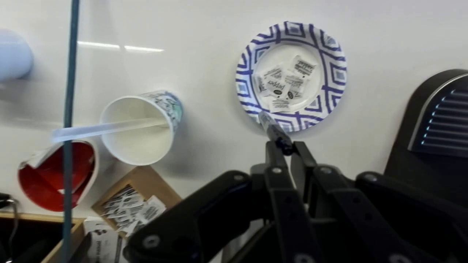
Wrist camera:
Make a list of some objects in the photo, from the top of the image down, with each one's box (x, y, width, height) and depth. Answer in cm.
patterned paper plate: [235, 22, 112, 110]; 36.6 cm
white paper cup: [0, 28, 33, 53]; 37.9 cm
white paper packet: [289, 55, 27, 24]; 38.4 cm
white paper packet: [259, 65, 25, 14]; 38.8 cm
black electronic device: [384, 69, 84, 139]; 37.2 cm
white paper packet: [254, 75, 18, 22]; 40.1 cm
white paper packet: [265, 77, 25, 21]; 39.5 cm
white paper cup: [100, 90, 83, 75]; 33.6 cm
white paper packet: [269, 99, 21, 14]; 40.0 cm
white plastic straw: [51, 118, 116, 25]; 28.5 cm
red cup: [18, 141, 81, 70]; 38.0 cm
brown cardboard box: [92, 166, 90, 64]; 42.3 cm
white paper packet: [136, 196, 30, 28]; 40.5 cm

